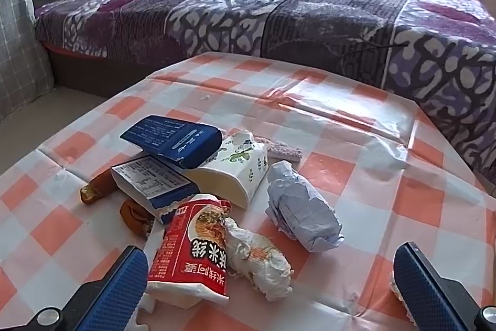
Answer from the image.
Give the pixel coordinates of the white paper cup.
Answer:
(238, 166)
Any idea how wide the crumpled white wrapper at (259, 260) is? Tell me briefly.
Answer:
Looks like 3.7 centimeters.
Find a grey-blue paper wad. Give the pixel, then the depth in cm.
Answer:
(304, 208), 26.9 centimeters
